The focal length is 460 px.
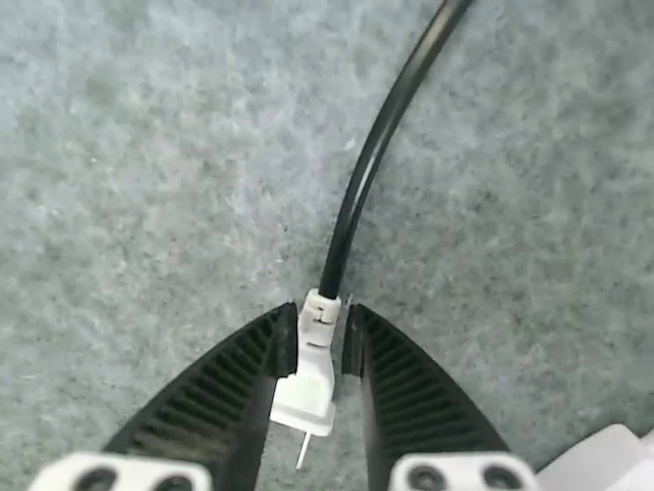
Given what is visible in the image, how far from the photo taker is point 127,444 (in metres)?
0.08

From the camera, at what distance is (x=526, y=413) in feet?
0.49

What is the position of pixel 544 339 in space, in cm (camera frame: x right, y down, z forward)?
(6.6, 2.9, 13.9)

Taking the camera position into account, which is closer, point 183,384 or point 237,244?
point 183,384

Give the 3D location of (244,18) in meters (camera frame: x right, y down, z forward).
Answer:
(-0.018, -0.052, 0.109)

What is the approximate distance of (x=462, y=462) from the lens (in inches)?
2.92

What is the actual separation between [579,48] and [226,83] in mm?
86

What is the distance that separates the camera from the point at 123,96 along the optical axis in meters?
0.12

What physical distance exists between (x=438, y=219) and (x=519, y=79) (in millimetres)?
40

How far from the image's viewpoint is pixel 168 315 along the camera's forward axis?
0.442 feet

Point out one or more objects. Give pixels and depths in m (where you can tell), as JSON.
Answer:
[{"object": "thin metal prong", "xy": [302, 452], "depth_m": 0.152}, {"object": "white plug", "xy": [306, 384], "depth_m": 0.136}, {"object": "black cord", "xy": [378, 152]}]

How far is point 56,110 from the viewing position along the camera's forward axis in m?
0.12

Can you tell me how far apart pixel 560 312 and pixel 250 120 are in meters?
0.10

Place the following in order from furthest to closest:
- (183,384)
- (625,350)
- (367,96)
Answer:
(625,350) > (367,96) > (183,384)

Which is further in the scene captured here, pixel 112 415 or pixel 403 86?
pixel 112 415

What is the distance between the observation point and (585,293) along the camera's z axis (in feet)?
0.44

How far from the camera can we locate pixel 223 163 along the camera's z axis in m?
0.12
